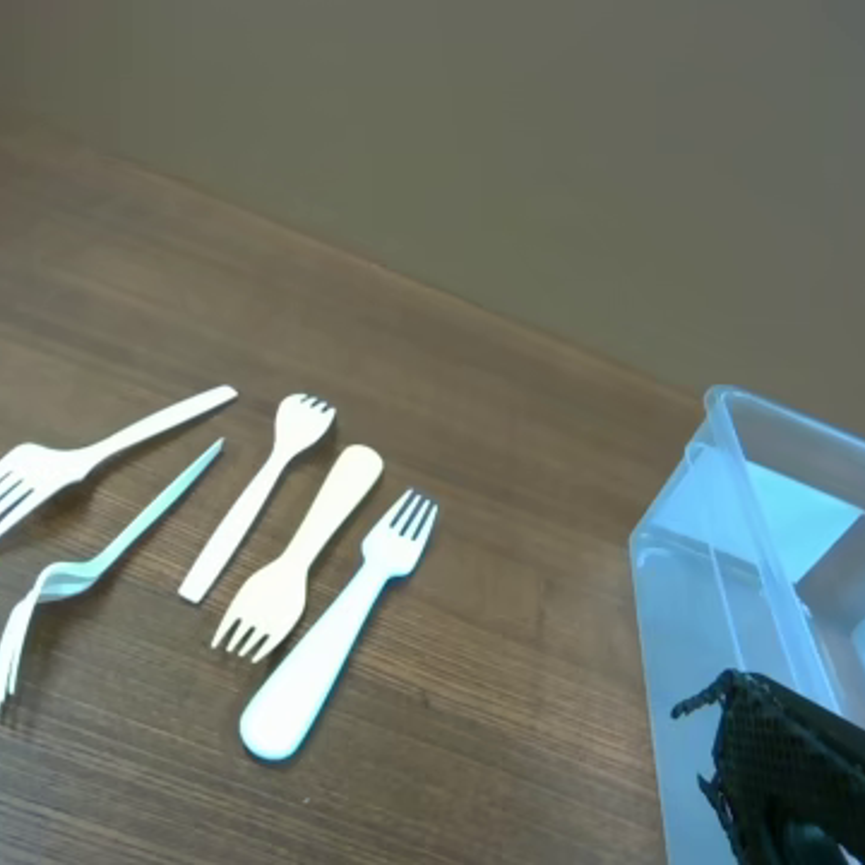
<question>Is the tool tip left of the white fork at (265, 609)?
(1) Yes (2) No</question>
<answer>2</answer>
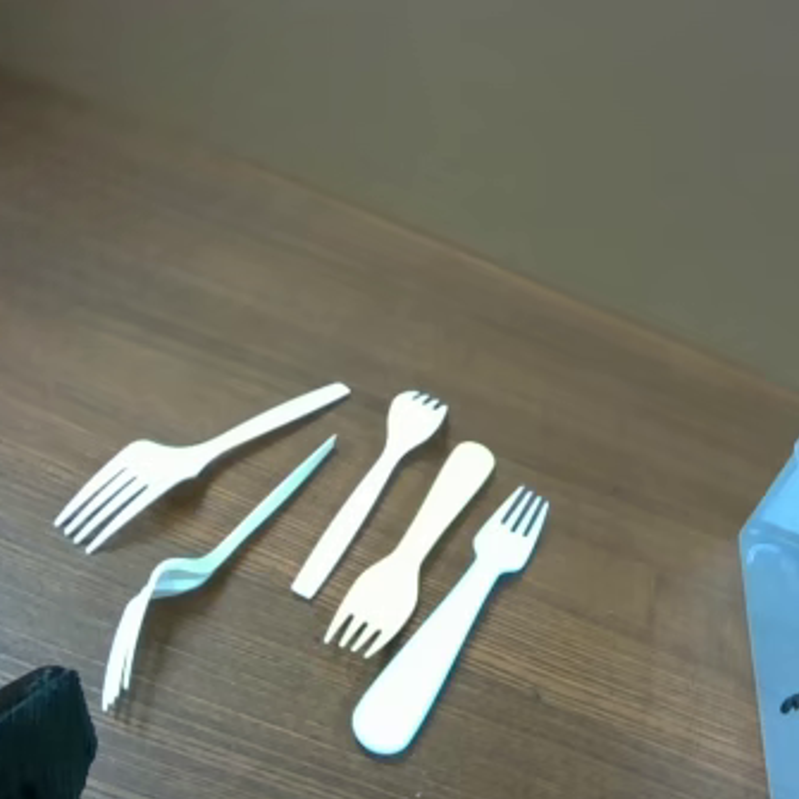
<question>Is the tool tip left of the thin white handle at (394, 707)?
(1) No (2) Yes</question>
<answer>1</answer>
